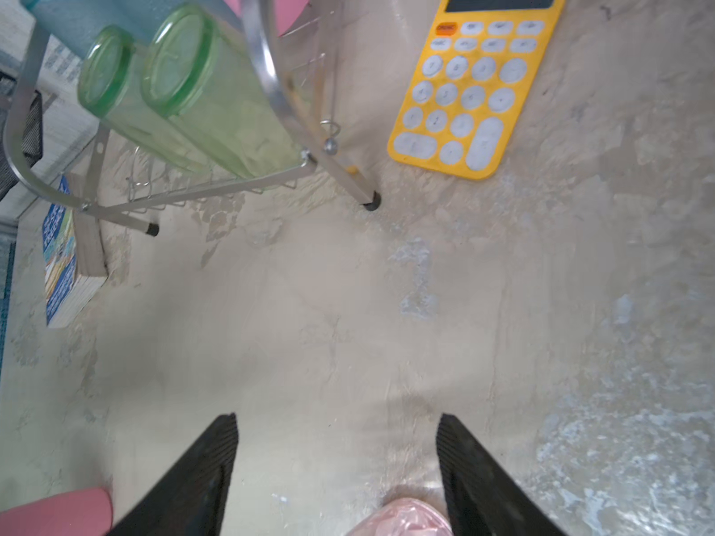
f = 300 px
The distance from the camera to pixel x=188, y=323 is thirty-three centimetres.
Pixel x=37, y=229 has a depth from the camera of fifty-six centimetres.
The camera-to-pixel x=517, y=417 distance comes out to nineteen centimetres.
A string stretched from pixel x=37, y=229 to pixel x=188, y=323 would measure fifty-three centimetres.
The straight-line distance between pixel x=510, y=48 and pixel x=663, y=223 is fourteen centimetres.
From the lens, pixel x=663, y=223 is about eighteen centimetres away.
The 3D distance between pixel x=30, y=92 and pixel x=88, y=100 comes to fifteen centimetres.
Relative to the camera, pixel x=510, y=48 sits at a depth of twenty-two centimetres.
